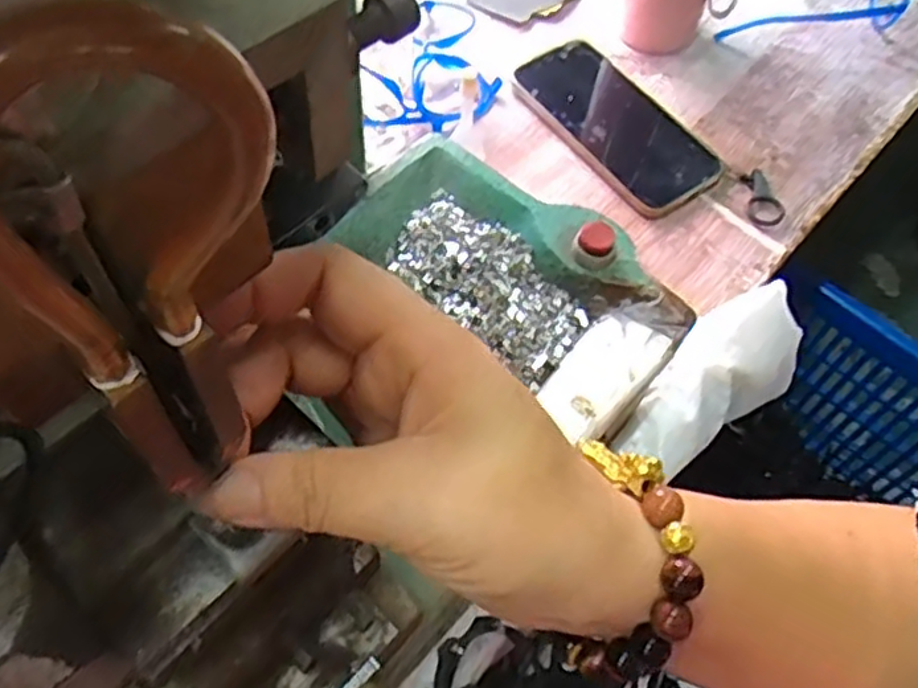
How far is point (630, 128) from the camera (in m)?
0.570
